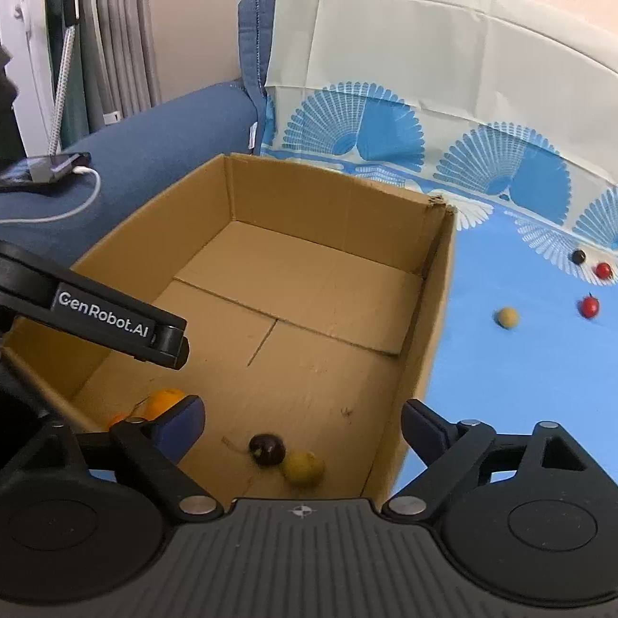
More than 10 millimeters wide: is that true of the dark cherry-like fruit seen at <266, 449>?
Yes.
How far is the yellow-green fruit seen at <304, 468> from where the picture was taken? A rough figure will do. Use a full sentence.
The yellow-green fruit seen at <304, 468> appears at a camera distance of 242 millimeters.
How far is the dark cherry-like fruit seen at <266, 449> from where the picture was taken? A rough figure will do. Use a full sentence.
The dark cherry-like fruit seen at <266, 449> sits 246 millimeters from the camera.
